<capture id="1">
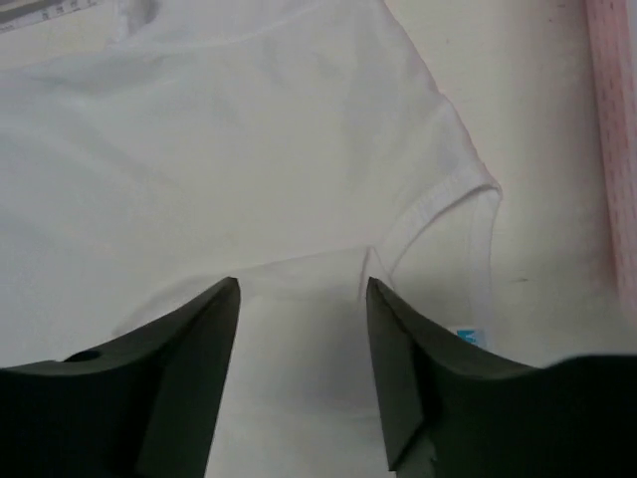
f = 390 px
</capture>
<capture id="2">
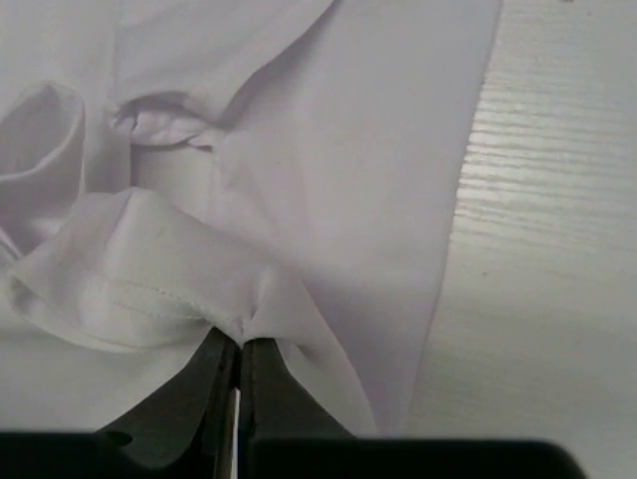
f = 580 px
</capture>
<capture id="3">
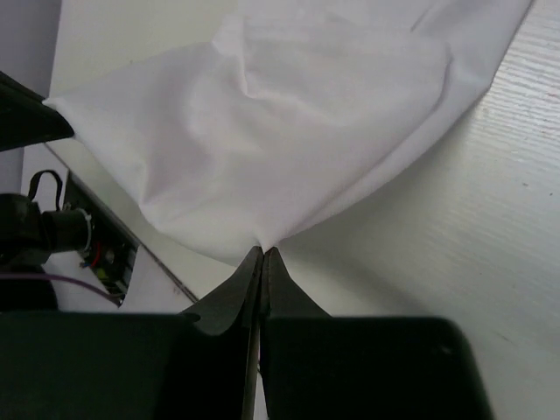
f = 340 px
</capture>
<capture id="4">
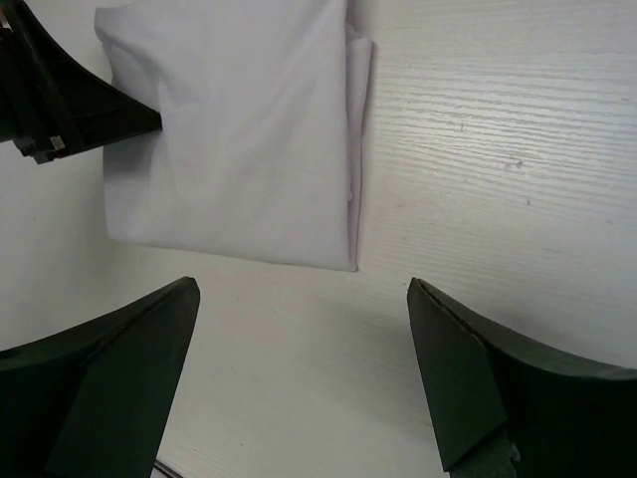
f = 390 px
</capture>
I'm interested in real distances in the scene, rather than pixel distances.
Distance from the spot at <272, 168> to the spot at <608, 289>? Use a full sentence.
Taking depth into account, the spot at <608, 289> and the spot at <272, 168> are 23.0 cm apart.
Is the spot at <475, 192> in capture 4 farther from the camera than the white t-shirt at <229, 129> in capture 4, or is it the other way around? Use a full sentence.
Comparing how far the spot at <475, 192> in capture 4 and the white t-shirt at <229, 129> in capture 4 are from the camera, the farther is the white t-shirt at <229, 129> in capture 4.
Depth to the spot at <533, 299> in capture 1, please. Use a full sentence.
The spot at <533, 299> in capture 1 sits 21.8 cm from the camera.
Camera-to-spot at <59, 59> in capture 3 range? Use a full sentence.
The photo places the spot at <59, 59> in capture 3 at a depth of 58.5 cm.
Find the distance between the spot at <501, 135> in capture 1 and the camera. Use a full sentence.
The distance between the lens and the spot at <501, 135> in capture 1 is 22.4 cm.
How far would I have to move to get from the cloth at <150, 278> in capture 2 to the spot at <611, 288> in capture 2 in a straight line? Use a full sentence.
Measured point to point, the cloth at <150, 278> in capture 2 and the spot at <611, 288> in capture 2 are 18.2 cm apart.
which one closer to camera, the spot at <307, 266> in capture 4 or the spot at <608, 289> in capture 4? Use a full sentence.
Of the spot at <307, 266> in capture 4 and the spot at <608, 289> in capture 4, the camera is closer to the spot at <608, 289> in capture 4.
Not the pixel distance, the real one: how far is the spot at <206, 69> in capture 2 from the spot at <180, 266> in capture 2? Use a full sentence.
The distance from the spot at <206, 69> in capture 2 to the spot at <180, 266> in capture 2 is 14.4 cm.
